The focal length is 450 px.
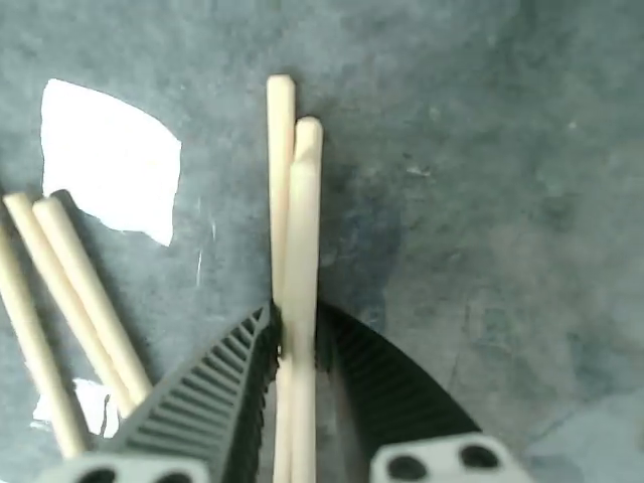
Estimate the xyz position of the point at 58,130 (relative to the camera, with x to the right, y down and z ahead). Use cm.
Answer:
(-5.4, -2.3, 9.4)

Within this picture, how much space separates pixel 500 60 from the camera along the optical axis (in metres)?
0.088

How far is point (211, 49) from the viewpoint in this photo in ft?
0.285

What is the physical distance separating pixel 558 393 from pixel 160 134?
126 millimetres

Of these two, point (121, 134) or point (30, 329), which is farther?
point (30, 329)

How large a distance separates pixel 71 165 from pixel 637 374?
0.508 feet

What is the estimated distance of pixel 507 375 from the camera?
0.127 meters

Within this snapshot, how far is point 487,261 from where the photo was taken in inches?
4.31

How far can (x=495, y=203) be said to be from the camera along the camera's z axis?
0.336 ft

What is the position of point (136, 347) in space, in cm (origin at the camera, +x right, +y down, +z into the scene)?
(-4.9, 2.8, 12.1)

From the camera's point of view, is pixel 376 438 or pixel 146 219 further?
pixel 146 219

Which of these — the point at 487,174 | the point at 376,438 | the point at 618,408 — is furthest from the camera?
the point at 618,408

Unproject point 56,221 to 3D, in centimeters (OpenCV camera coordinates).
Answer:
(-5.9, -0.5, 10.3)

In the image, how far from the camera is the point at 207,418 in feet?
0.276

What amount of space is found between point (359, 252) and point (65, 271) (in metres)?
0.071

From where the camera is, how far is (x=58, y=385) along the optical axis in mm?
127

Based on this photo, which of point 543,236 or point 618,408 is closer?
point 543,236

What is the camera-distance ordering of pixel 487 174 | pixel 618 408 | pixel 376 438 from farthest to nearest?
pixel 618 408, pixel 487 174, pixel 376 438

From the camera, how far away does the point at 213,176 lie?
0.099 m

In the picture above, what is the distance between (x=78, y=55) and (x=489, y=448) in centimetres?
10.2

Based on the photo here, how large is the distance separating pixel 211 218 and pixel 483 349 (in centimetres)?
7.9

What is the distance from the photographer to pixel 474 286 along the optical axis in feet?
0.370

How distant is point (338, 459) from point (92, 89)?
0.400 feet
